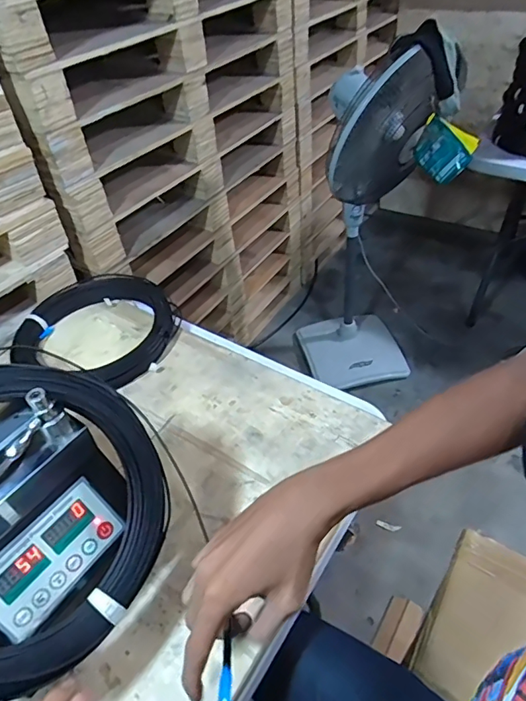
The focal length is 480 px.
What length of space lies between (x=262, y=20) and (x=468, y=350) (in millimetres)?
1259

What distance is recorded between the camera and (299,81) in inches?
62.11

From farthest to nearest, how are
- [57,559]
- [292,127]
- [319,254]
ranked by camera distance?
[319,254] → [292,127] → [57,559]

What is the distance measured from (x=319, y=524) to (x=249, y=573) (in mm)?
63

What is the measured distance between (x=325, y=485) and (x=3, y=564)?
0.359 metres

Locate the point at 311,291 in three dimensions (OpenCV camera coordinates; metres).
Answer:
(0.219, -0.266, 2.177)

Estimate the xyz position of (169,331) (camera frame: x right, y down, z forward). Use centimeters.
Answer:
(-18.2, -3.8, 94.8)

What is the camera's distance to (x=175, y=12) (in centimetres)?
110.6

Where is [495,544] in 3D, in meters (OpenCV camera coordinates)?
(0.368, 0.307, 0.775)

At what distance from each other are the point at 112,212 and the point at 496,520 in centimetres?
129.5

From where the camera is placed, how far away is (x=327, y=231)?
215.9 centimetres

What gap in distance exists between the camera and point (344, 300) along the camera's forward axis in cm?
199.5

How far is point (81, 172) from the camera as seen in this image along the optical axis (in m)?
1.084

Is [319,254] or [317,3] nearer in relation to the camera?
[317,3]

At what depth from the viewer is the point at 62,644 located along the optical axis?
1.618 ft

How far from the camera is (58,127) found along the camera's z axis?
3.279ft

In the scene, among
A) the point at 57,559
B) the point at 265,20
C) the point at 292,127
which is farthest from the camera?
the point at 292,127

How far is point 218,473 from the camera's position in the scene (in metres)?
0.764

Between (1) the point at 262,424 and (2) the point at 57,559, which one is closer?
(2) the point at 57,559

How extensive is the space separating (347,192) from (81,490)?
1.028 meters

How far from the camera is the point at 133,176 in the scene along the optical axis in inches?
50.38

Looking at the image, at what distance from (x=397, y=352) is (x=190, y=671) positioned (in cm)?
161.2

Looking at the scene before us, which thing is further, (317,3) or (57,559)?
(317,3)
